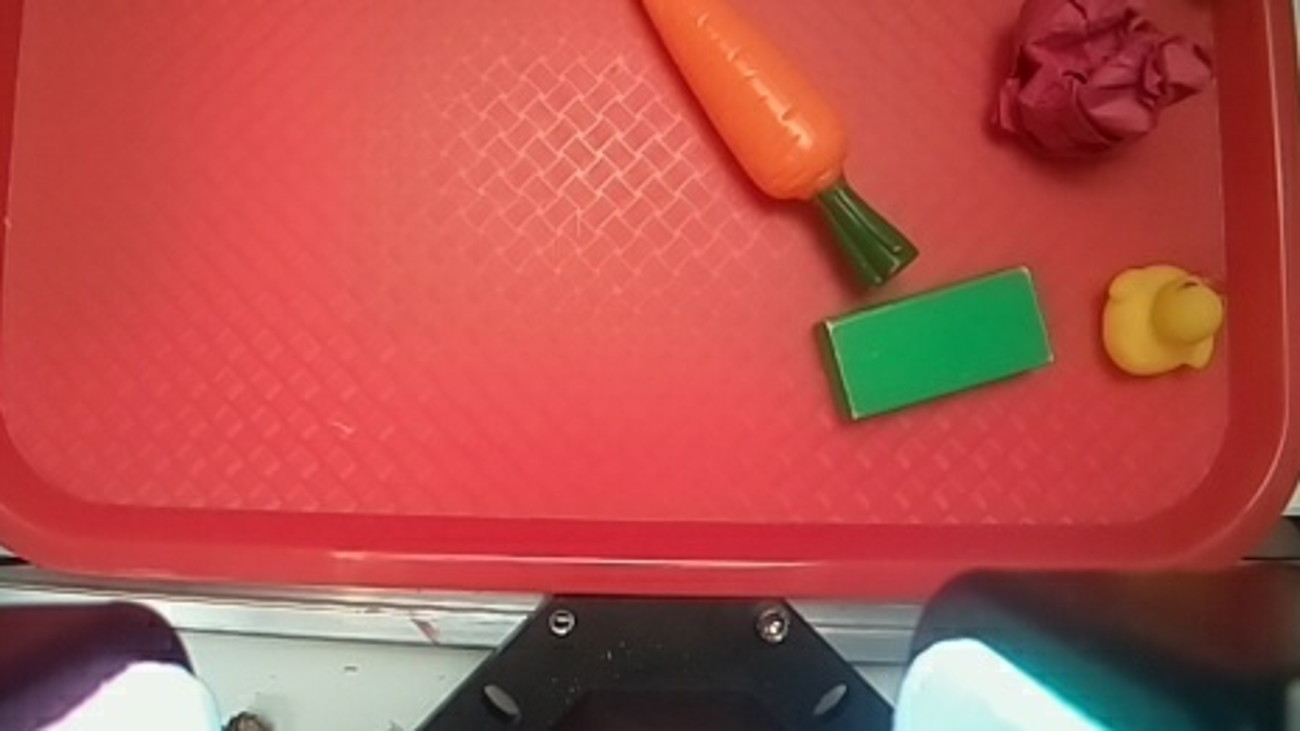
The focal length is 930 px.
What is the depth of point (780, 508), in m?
0.269
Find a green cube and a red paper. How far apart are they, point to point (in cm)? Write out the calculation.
Green cube: pixel (934, 343), depth ~ 25.8 cm
Red paper: pixel (1096, 63), depth ~ 24.5 cm
Gap in the image plane ~ 8.7 cm
Depth gap = 25.8 - 24.5 = 1.3 cm
Distance = sqrt(gap in the image plane**2 + depth gap**2) = sqrt(8.7**2 + 1.3**2) = 8.8 cm
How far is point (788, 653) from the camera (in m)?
0.251
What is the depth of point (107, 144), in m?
0.286
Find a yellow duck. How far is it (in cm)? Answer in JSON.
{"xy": [1158, 320], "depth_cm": 25.4}
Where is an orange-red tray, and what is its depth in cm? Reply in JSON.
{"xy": [323, 205], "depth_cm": 28.1}
